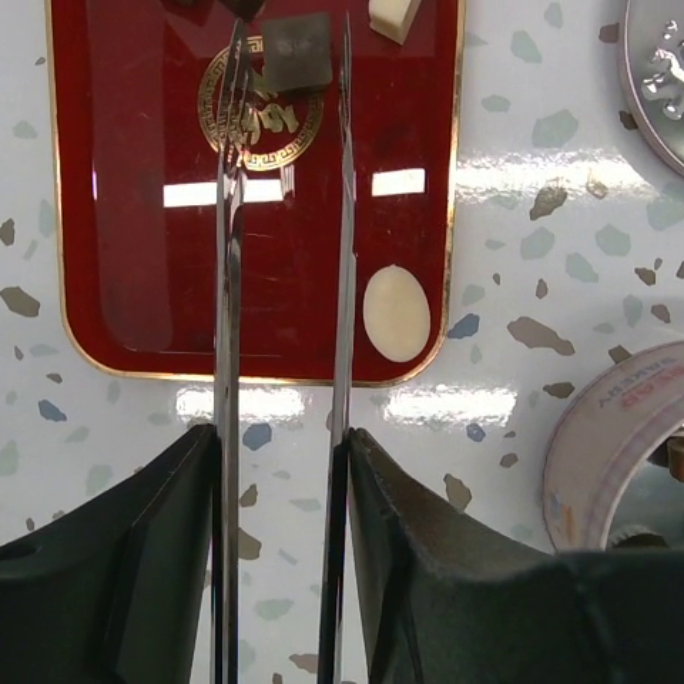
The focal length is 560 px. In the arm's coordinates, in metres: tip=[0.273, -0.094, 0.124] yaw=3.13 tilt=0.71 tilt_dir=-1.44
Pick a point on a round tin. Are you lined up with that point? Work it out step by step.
Round tin: pixel (649, 395)
Where the gripper would land if it went straight down: (314, 374)
Offset right in the image ≈ 0.128 m
Offset up in the image ≈ -0.001 m
Image right, in the arm's axes = (cos(yaw), sin(yaw)) = (cos(3.13), sin(3.13)) = (-1.000, 0.012)
Image up, in the arm's axes = (-sin(yaw), cos(yaw)) = (-0.012, -1.000)
Move = offset right × image right + offset up × image up = 0.128 × (-1.000, 0.012) + (-0.001) × (-0.012, -1.000) = (-0.128, 0.003) m
New position = tip + move = (0.273, -0.094) + (-0.128, 0.003) = (0.145, -0.091) m
Distance to move = √((-0.128)² + 0.003²) = 0.128 m
Lined up (within 0.02 m)? 0.128 ≥ 0.02, so no
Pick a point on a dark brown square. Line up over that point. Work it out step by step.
Dark brown square: pixel (297, 42)
Where the gripper would land if it went straight down: (314, 374)
Offset right in the image ≈ -0.008 m
Offset up in the image ≈ 0.133 m
Image right, in the arm's axes = (cos(yaw), sin(yaw)) = (cos(3.13), sin(3.13)) = (-1.000, 0.012)
Image up, in the arm's axes = (-sin(yaw), cos(yaw)) = (-0.012, -1.000)
Move = offset right × image right + offset up × image up = -0.008 × (-1.000, 0.012) + 0.133 × (-0.012, -1.000) = (0.006, -0.133) m
New position = tip + move = (0.273, -0.094) + (0.006, -0.133) = (0.279, -0.227) m
Distance to move = √(0.006² + (-0.133)²) = 0.133 m
Lined up already (within 0.02 m)? 0.133 ≥ 0.02, so no
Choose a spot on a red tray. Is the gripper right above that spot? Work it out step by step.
Red tray: pixel (136, 63)
Where the gripper would land if it went straight down: (314, 374)
Offset right in the image ≈ -0.082 m
Offset up in the image ≈ 0.133 m
Image right, in the arm's axes = (cos(yaw), sin(yaw)) = (cos(3.13), sin(3.13)) = (-1.000, 0.012)
Image up, in the arm's axes = (-sin(yaw), cos(yaw)) = (-0.012, -1.000)
Move = offset right × image right + offset up × image up = -0.082 × (-1.000, 0.012) + 0.133 × (-0.012, -1.000) = (0.080, -0.134) m
New position = tip + move = (0.273, -0.094) + (0.080, -0.134) = (0.353, -0.228) m
Distance to move = √(0.080² + (-0.134)²) = 0.156 m
Lined up (within 0.02 m)? 0.156 ≥ 0.02, so no
